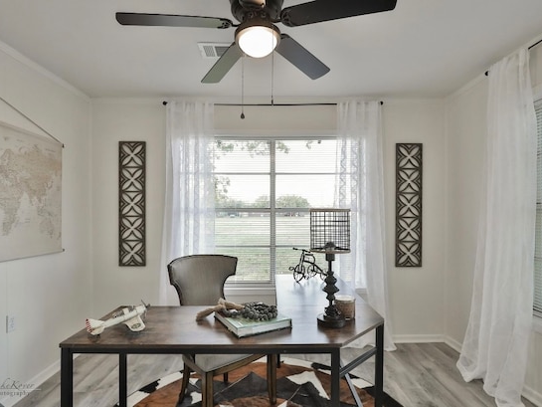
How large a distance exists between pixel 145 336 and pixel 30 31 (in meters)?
2.12

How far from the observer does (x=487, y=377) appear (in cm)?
261

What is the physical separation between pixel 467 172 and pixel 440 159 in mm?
446

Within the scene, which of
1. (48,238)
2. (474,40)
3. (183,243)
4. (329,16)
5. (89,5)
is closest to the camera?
(329,16)

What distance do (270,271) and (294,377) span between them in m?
1.22

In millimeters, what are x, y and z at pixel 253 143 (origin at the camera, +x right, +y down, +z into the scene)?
(-192, -643, 3824)

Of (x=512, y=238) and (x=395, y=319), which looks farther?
(x=395, y=319)

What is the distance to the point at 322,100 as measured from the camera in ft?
12.1

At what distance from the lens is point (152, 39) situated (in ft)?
8.09

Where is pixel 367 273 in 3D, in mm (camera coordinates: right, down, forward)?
(980, 707, 3579)

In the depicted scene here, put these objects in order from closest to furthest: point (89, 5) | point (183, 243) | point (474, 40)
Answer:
point (89, 5)
point (474, 40)
point (183, 243)

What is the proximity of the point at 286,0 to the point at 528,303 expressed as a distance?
2.49 m

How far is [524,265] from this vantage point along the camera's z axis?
2.43 metres

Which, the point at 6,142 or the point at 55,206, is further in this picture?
the point at 55,206

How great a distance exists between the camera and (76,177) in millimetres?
3466

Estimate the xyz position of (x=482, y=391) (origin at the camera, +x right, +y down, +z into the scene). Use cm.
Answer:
(161, 143, 266)

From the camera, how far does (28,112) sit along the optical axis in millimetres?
2806

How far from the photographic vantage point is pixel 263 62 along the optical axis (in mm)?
2822

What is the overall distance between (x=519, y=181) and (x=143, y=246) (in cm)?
339

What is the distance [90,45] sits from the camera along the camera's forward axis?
2548 mm

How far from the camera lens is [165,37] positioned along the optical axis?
243 cm

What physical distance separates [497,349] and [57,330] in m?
3.59

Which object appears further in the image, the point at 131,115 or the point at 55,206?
the point at 131,115
